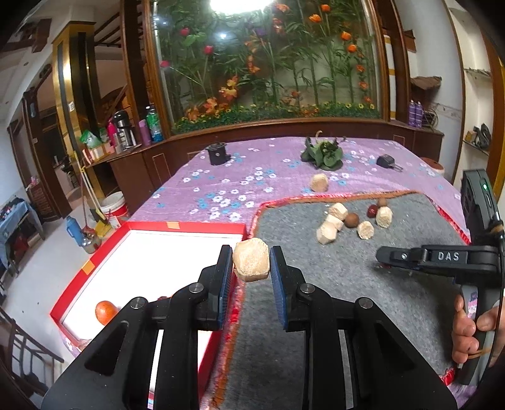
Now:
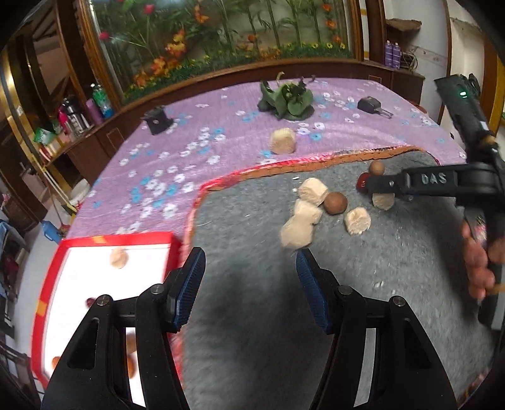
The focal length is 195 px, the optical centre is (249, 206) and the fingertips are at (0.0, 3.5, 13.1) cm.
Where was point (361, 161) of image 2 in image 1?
[372, 199]
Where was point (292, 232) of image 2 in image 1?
[324, 230]
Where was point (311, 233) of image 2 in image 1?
[336, 234]
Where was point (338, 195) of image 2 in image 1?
[354, 214]
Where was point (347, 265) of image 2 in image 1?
[357, 255]
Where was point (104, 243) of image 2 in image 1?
[177, 229]
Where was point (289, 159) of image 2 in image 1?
[323, 194]
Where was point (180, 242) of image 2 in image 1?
[248, 233]
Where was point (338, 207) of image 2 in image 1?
[353, 221]
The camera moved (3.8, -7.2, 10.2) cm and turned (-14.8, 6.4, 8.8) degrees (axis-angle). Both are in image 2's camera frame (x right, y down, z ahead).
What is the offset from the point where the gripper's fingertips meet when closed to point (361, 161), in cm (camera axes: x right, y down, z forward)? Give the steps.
Same point in image 1: (372, 199)
Lens distortion: significant, but it mostly cancels in the depth
With the camera's turn undone = (372, 199) rotated by (14.8, -6.4, -8.8) degrees = (343, 132)
Disparity in y = 132 − 161 = -29 px
Pixels from centre = 132 − 206 = -74 px
Depth = (focal length × move down − pixels from centre × move ahead) / disparity = (195 × (-7.2) − (-74) × 10.2) / (-29) = (-1404 − (-754.8)) / (-29) = -649.2 / (-29) = 22.4 cm
Right of the camera ≈ 14.9 cm
Down from the camera ≈ -6.0 cm
From the fingertips = (right, down, depth) − fingertips = (14.9, -6.0, 22.4) − (0.0, 3.5, 13.1) = (14.9, -9.5, 9.3) cm
If I closed now, would that point be between the fingertips? no
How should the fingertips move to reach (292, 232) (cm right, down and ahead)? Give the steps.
Same point in image 1: (324, 230)
Lens distortion: small
With the camera's turn undone = (324, 230) rotated by (14.8, -6.4, -8.8) degrees = (299, 170)
Disparity in y = 170 − 232 = -62 px
Pixels from centre = 170 − 206 = -36 px
Depth = (focal length × move down − pixels from centre × move ahead) / disparity = (195 × (-7.2) − (-36) × 10.2) / (-62) = (-1404 − (-367.2)) / (-62) = -1036.8 / (-62) = 16.7 cm
Right of the camera = (x − centre x) × depth / focal length = (292 − 249) × 16.7 / 195 = 3.7 cm
Down from the camera = (y − centre y) × depth / focal length = (232 − 206) × 16.7 / 195 = 2.2 cm
From the fingertips = (right, down, depth) − fingertips = (3.7, 2.2, 16.7) − (0.0, 3.5, 13.1) = (3.7, -1.3, 3.6) cm
If I closed now, would that point be between the fingertips? no
